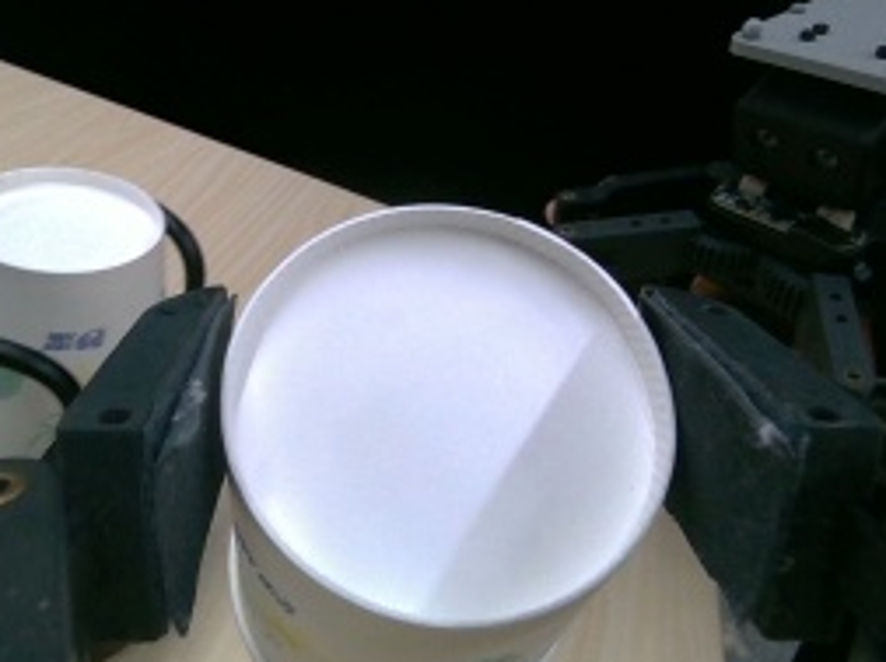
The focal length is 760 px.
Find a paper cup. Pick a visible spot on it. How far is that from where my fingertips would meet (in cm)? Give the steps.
Where the fingertips would meet: pixel (425, 344), depth ≈ 11.4 cm
Paper cup: pixel (450, 411), depth ≈ 8.7 cm
Ahead = object depth - fingertip depth = 8.7 - 11.4 = -2.7 cm
Right of the fingertips ≈ 0.1 cm
Down from the fingertips ≈ 0.6 cm
Straight-line distance = √(ahead² + right² + down²) = √((-2.7)² + 0.1² + 0.6²) = 2.8 cm
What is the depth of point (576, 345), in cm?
9.0
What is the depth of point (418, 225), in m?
0.095
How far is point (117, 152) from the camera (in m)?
0.529
